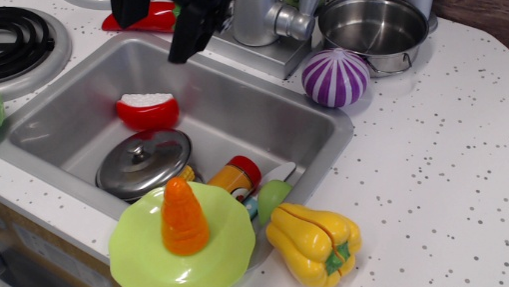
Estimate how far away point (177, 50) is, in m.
0.393
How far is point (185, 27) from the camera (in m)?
0.377
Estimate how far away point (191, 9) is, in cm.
36.7
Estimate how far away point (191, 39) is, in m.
0.381
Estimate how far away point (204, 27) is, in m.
0.381
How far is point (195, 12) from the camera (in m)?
0.367
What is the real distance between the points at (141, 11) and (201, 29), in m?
0.071
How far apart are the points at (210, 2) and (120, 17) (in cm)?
7.6
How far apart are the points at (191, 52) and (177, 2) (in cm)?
3.8
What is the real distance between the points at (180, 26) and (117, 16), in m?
0.057
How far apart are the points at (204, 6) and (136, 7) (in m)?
0.073
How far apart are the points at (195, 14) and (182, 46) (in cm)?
2.9
